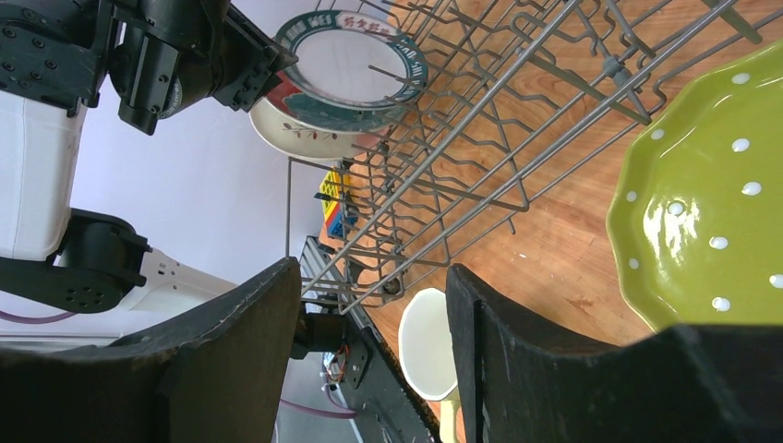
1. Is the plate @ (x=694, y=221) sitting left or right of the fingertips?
right
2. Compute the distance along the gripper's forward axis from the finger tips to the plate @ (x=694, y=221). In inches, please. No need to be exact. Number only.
3
